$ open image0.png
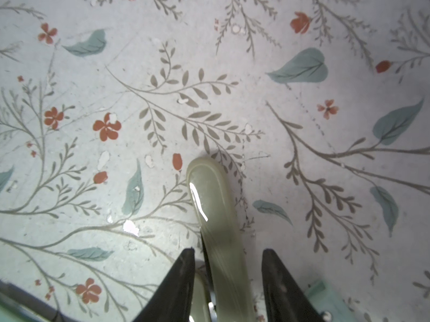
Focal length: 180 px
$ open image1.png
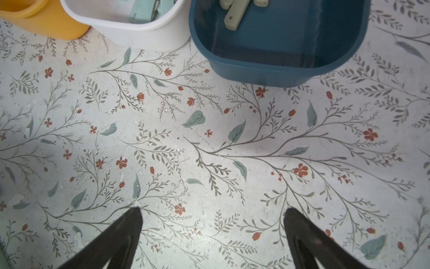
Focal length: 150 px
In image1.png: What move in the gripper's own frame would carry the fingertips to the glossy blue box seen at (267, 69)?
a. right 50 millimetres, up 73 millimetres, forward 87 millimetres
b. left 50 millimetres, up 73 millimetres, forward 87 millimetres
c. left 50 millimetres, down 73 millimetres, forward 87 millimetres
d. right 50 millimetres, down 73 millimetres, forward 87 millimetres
a

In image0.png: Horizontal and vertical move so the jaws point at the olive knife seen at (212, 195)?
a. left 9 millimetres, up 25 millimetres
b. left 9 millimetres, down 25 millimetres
a

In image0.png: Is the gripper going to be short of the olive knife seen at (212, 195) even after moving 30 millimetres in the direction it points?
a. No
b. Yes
a

